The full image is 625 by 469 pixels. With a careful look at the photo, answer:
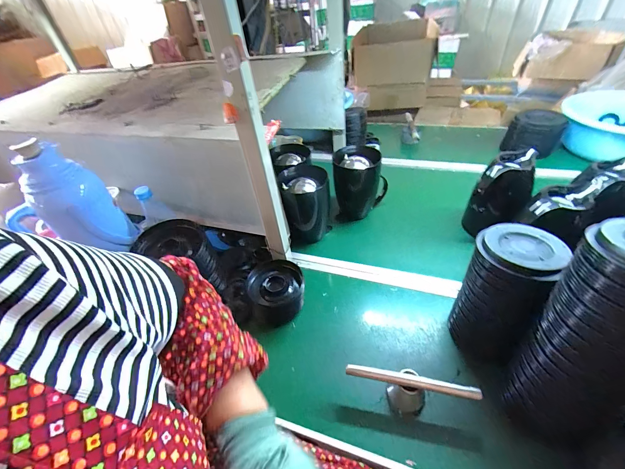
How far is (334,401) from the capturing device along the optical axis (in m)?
0.498

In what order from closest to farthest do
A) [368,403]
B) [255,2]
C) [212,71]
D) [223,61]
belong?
[223,61], [368,403], [212,71], [255,2]

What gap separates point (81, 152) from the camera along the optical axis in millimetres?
729

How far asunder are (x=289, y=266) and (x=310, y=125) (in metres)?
0.642

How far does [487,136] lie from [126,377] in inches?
55.22

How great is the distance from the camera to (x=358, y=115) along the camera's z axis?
106.7cm

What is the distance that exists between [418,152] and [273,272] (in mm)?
967

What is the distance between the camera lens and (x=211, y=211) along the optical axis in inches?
30.04

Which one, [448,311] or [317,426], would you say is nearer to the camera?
[317,426]

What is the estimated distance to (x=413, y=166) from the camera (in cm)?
101.5

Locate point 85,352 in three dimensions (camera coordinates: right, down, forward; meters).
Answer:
(-0.154, 0.080, 0.193)

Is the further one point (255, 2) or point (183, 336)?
point (255, 2)

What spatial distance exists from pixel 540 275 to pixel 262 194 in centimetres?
52.3

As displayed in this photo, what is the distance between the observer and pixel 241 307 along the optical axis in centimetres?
65.9

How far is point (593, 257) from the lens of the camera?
1.065 feet

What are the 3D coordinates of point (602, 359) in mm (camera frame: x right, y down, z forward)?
(417, 180, 410)

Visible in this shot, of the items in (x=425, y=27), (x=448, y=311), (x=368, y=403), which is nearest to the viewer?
(x=368, y=403)

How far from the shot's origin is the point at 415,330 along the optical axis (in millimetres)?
571

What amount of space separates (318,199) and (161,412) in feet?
1.766

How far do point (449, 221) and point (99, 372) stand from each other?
0.809 metres

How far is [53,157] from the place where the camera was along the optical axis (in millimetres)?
530

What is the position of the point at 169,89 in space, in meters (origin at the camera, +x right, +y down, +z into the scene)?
(-0.417, -0.424, 0.831)

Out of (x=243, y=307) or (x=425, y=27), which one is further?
(x=425, y=27)
